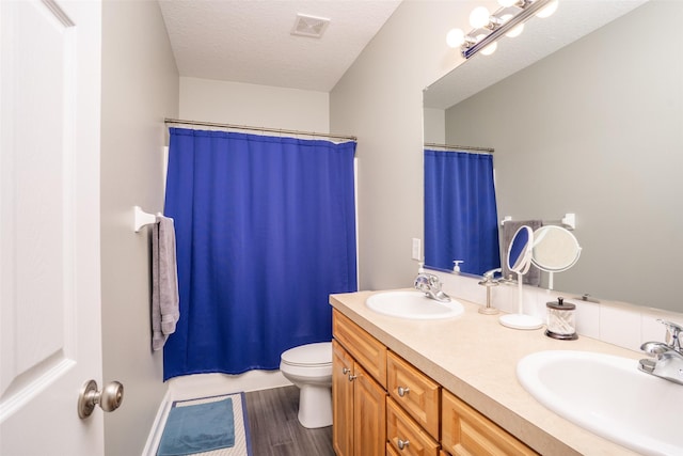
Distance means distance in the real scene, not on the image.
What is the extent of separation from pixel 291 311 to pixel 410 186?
52.1 inches

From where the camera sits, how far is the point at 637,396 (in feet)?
2.37

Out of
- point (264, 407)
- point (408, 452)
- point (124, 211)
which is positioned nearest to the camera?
point (408, 452)

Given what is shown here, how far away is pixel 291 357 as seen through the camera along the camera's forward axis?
6.67ft

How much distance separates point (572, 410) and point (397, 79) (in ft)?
6.12

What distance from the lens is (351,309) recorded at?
55.3 inches

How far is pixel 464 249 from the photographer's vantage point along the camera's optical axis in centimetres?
154

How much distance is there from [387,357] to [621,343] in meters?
0.67

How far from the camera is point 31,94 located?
45cm

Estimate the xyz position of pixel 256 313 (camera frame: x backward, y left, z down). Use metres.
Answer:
(-2.39, 0.63, 0.63)

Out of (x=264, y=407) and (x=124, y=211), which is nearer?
(x=124, y=211)

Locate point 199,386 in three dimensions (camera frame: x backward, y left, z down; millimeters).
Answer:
(-2320, 1027, 1139)

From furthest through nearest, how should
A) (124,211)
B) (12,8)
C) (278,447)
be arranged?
(278,447) → (124,211) → (12,8)

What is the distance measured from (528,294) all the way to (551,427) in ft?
2.41

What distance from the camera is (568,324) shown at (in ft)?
3.21

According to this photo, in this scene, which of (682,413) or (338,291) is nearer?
(682,413)

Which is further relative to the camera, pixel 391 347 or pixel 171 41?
pixel 171 41

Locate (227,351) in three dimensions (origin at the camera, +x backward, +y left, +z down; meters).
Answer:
(-2.33, 0.82, 0.90)

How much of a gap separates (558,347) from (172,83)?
2790 mm

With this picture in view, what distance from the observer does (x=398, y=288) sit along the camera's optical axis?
1965 mm

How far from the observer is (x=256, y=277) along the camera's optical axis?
2398 mm

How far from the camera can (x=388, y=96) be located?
207cm

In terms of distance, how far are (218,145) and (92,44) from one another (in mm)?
1788
